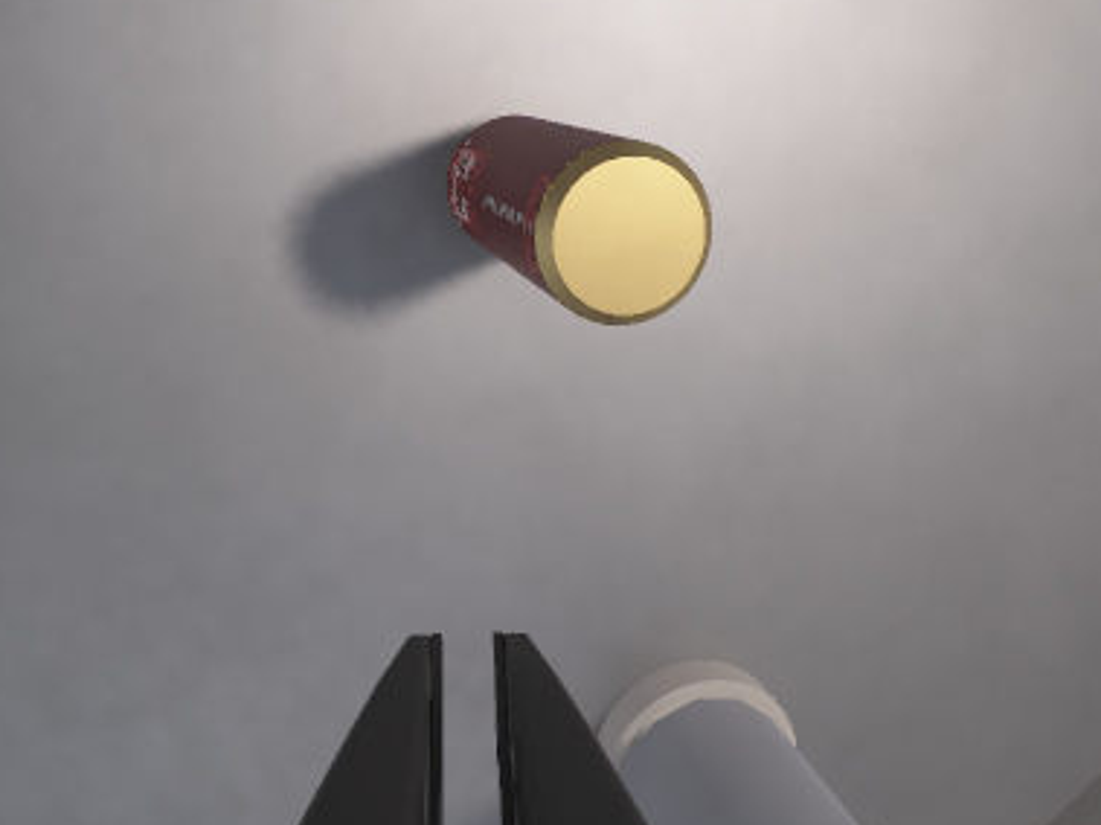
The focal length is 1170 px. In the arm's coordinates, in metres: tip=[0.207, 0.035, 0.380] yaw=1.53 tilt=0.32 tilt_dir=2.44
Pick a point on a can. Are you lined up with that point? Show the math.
Can: pixel (585, 216)
Where the gripper would land: (278, 211)
Error right in the image ≈ 0.076 m
Error up in the image ≈ 0.014 m
Image right, in the arm's axes = (cos(yaw), sin(yaw)) = (cos(1.53), sin(1.53)) = (0.041, 0.999)
Image up, in the arm's axes = (-sin(yaw), cos(yaw)) = (-0.999, 0.041)
Move = error right × image right + error up × image up = 0.076 × (0.041, 0.999) + 0.014 × (-0.999, 0.041) = (-0.011, 0.076) m
Target = tip + move = (0.207, 0.035) + (-0.011, 0.076) = (0.196, 0.111) m
Distance to move = √((-0.011)² + 0.076²) = 0.077 m
Lined up (within 0.02 m)? 0.077 ≥ 0.02, so no
